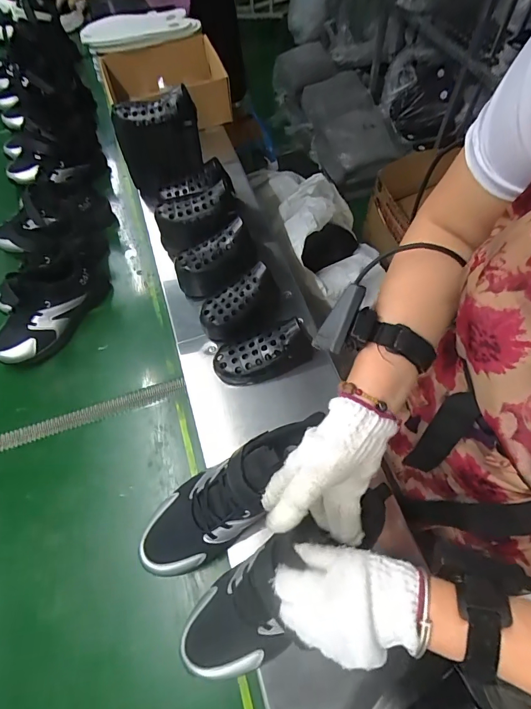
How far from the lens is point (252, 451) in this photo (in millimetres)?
449

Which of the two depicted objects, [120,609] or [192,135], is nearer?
[120,609]

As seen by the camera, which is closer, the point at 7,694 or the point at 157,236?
the point at 7,694

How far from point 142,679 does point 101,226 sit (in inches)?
31.22

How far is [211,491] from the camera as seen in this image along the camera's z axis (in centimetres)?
46.6

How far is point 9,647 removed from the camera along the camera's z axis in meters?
0.489

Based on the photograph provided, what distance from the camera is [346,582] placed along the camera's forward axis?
1.066 ft

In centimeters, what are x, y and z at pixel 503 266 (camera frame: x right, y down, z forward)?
(15.5, -5.7, 25.1)

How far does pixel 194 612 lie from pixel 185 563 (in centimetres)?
5.2

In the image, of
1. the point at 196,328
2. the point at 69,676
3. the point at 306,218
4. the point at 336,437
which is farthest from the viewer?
the point at 306,218

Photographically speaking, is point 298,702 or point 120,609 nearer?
point 298,702

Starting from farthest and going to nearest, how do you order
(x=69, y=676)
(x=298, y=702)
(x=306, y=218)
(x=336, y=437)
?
(x=306, y=218), (x=69, y=676), (x=298, y=702), (x=336, y=437)

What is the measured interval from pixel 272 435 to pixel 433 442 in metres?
0.184

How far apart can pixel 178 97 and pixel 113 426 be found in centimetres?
56.5

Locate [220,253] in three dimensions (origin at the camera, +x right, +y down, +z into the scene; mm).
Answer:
(-74, -166, 635)

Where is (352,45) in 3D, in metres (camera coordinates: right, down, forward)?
(0.344, -1.225, 1.525)

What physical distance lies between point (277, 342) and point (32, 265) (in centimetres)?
46.9

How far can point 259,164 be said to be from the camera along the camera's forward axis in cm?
124.0

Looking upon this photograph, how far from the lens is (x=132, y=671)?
49.4 cm

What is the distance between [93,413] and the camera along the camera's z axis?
0.635 m

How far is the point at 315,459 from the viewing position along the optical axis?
1.112 ft

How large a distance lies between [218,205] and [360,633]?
60.1 centimetres

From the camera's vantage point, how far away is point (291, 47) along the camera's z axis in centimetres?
149.6
